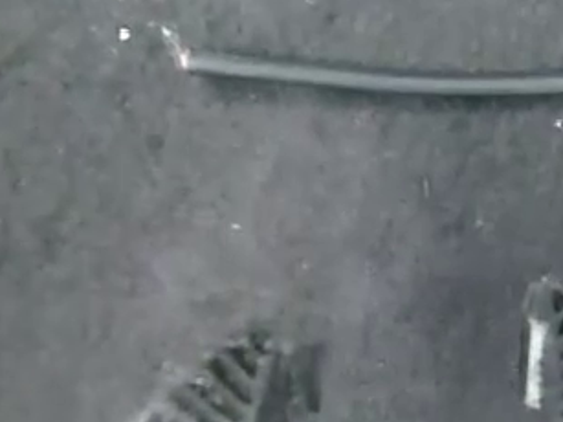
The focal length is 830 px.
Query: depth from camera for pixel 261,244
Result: 160 millimeters
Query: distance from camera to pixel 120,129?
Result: 165 millimeters
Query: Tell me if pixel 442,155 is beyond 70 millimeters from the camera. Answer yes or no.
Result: Yes
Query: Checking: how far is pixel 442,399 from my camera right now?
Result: 153 millimeters
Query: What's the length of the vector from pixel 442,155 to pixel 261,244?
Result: 38 millimeters
